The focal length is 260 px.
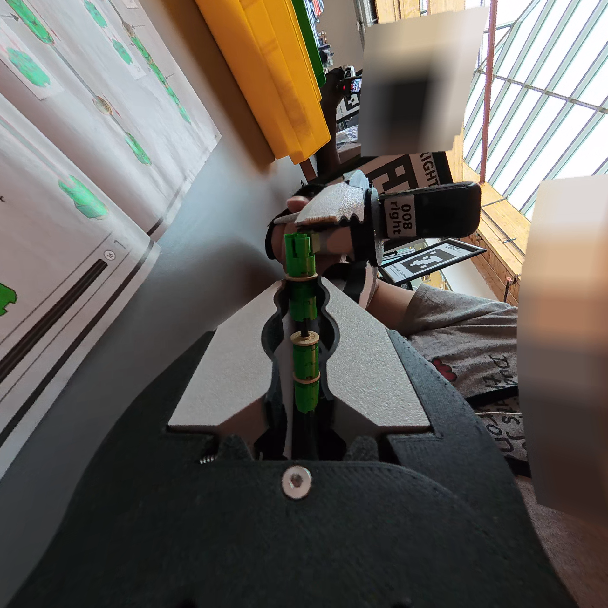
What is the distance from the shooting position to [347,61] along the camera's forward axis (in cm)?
487.8

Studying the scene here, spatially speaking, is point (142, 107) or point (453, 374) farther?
point (453, 374)

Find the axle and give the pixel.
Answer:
[304, 358]

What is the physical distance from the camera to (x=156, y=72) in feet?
0.66

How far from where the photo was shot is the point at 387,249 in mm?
760

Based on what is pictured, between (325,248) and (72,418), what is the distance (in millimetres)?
184

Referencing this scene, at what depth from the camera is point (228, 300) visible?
20.9 cm

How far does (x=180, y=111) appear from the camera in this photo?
0.717 feet

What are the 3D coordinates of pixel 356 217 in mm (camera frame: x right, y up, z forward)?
(38, 63, 185)

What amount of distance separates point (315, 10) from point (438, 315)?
6.55 m

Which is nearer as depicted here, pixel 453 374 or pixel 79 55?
pixel 79 55

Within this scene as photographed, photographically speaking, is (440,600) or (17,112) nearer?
(440,600)

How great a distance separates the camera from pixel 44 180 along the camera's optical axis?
0.315 feet

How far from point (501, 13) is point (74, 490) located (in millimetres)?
8128

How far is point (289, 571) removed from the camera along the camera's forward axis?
4.0cm

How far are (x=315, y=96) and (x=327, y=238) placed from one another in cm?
30.5

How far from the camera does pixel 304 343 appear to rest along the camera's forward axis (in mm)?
148

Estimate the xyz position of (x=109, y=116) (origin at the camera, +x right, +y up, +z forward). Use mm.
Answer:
(-110, 106, 145)
